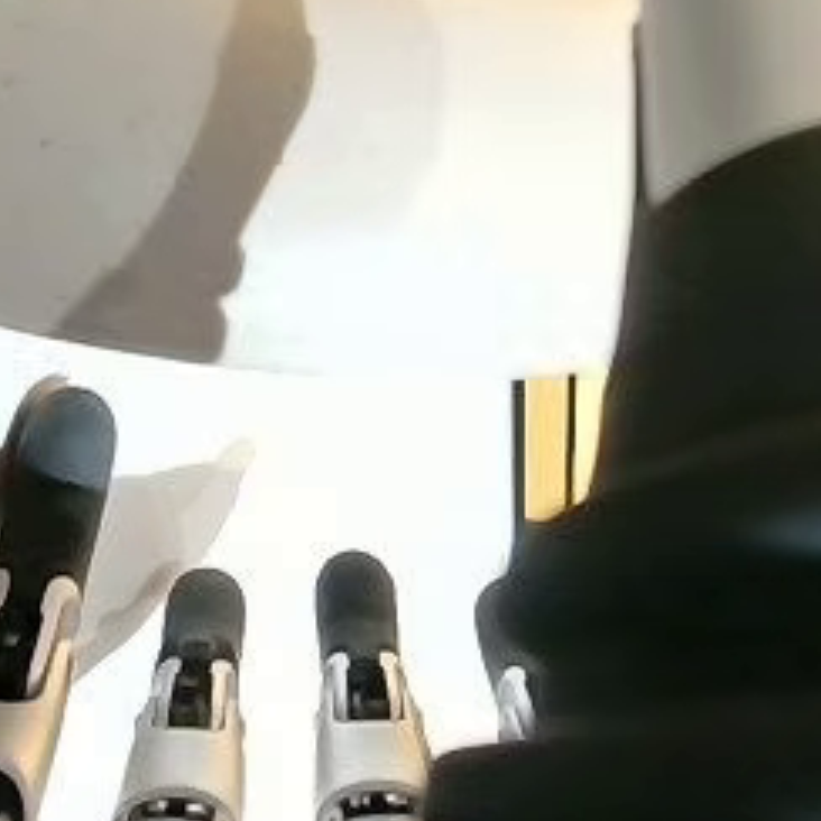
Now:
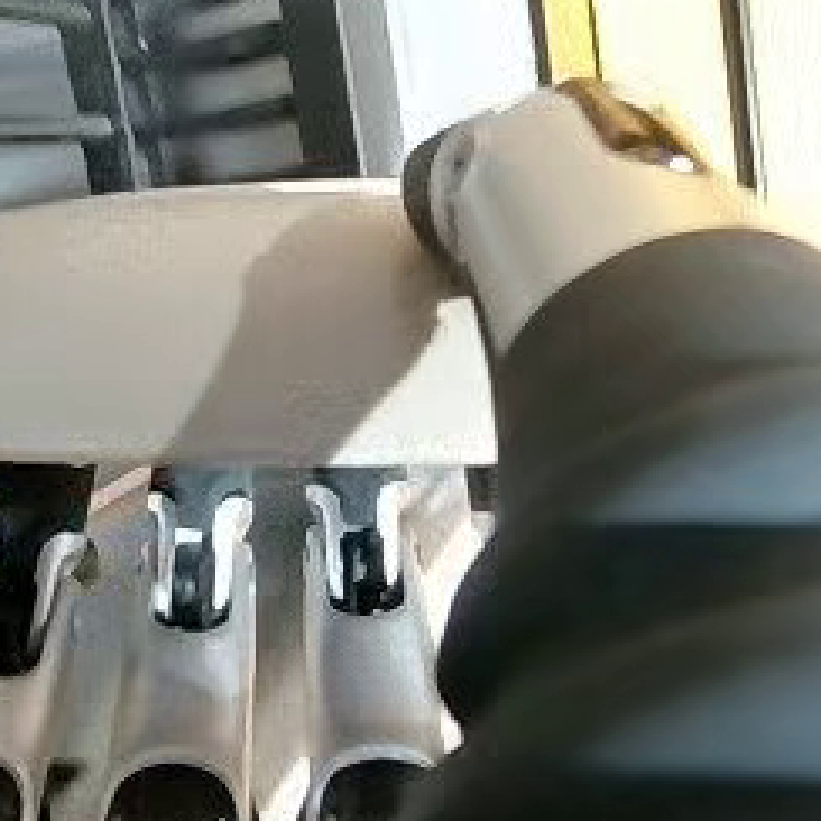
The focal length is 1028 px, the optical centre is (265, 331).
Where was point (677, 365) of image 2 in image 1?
on the gripper
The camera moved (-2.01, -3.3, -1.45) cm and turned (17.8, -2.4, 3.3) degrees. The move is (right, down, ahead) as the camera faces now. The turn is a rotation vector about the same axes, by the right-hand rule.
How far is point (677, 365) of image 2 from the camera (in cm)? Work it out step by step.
Match in image 1: it moves with the camera, so can't triangulate
Depth by eye ≈ 5.5 cm
